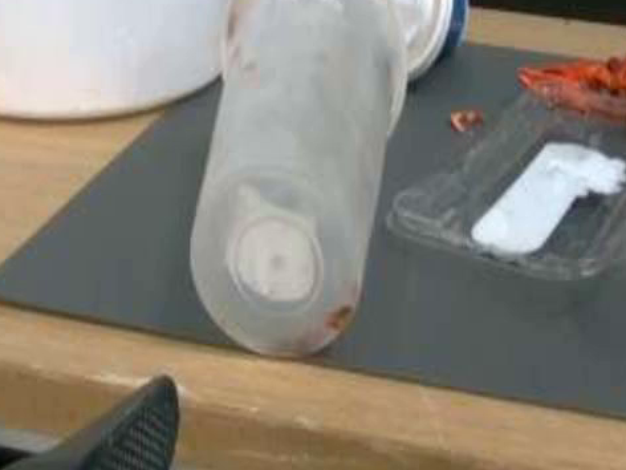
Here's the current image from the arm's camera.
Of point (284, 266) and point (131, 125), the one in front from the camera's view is point (284, 266).
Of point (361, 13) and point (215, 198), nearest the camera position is point (215, 198).
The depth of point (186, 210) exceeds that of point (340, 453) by 11 centimeters.
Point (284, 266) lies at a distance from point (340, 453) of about 5 centimeters.
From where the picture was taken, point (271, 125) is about 22 centimeters away.
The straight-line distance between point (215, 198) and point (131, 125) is 21 centimeters.
